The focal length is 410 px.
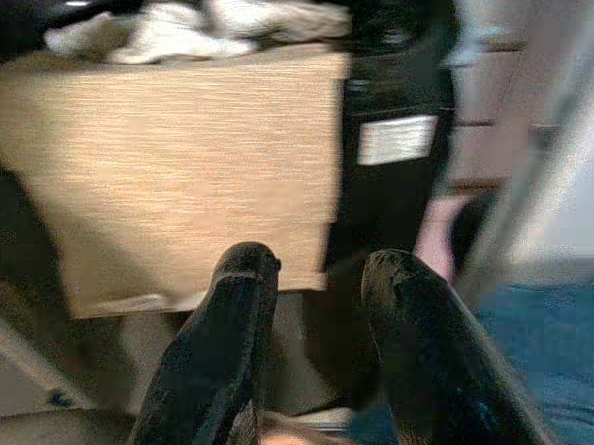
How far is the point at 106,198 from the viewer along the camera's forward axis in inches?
14.98

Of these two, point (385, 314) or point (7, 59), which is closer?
point (385, 314)

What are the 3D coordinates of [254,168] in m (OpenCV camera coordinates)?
(-0.039, -0.049, 0.364)

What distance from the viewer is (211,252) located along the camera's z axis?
419 millimetres

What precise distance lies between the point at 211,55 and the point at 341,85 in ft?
0.411

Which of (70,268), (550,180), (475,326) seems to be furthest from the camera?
(70,268)

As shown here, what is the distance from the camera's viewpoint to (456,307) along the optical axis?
0.233ft

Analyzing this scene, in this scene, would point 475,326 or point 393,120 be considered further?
point 393,120

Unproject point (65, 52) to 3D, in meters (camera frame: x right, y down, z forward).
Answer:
(-0.218, -0.160, 0.374)

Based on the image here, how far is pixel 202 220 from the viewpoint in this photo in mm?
393

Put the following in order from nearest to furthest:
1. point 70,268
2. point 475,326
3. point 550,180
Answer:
point 475,326 → point 550,180 → point 70,268

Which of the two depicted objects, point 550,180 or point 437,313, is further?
point 550,180

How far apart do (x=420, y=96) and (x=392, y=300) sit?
30.7cm

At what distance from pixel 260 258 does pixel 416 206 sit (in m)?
0.358

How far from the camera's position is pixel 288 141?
352 mm

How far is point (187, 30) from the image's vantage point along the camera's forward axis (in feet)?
1.182

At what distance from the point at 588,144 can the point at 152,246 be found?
0.384 metres

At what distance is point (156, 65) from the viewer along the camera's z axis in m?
0.340

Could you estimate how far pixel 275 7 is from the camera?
364 mm

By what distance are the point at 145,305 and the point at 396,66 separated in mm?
347

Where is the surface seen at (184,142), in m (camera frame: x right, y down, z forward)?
(-0.098, -0.069, 0.347)

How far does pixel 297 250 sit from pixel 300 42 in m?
0.205

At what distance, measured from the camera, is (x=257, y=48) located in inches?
14.38
